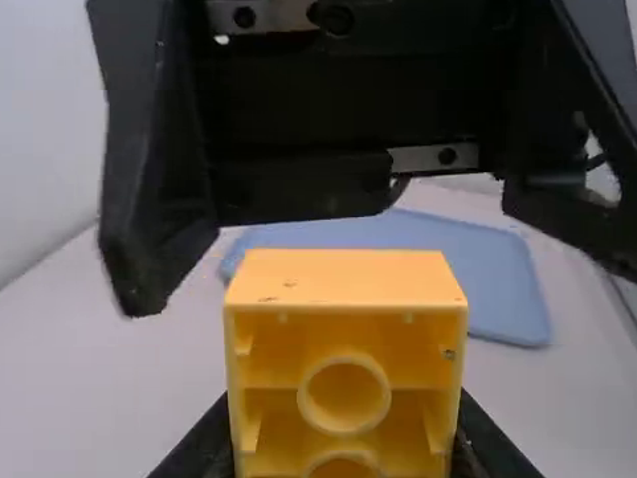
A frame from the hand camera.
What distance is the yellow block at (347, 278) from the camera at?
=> 8.1cm or so.
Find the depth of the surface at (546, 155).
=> Depth: 12.7cm.
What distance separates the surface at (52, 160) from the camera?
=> About 60.4cm.
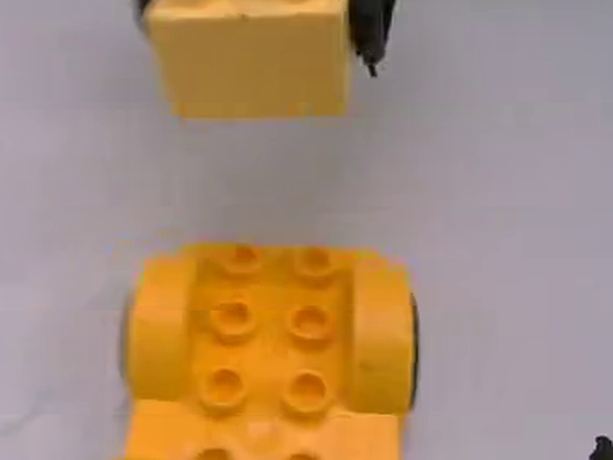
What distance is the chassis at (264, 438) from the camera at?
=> 11.5cm or so.
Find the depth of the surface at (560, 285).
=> Depth: 17.1cm.
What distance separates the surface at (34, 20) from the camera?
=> About 25.4cm.
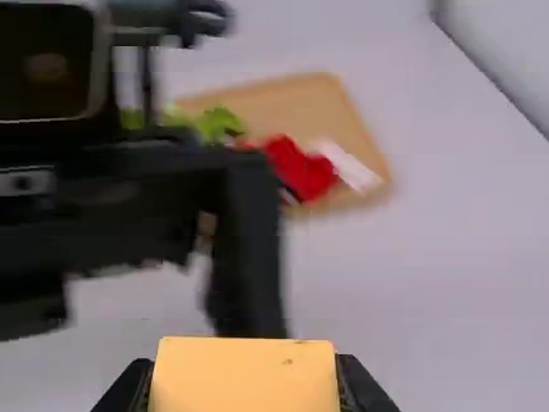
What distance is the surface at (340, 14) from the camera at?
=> 77.7cm or so.
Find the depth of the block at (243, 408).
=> Depth: 8.1cm.
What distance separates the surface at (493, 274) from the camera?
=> About 43.3cm.
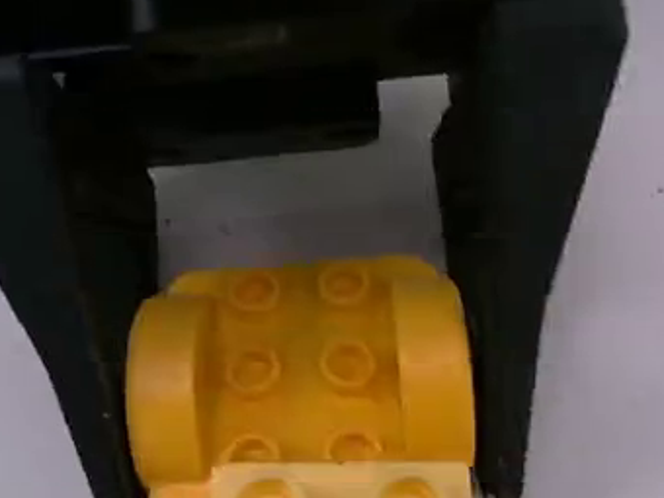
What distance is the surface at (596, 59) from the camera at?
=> 10.7cm or so.
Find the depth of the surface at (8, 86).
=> Depth: 10.5cm.
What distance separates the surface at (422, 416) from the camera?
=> About 11.9cm.
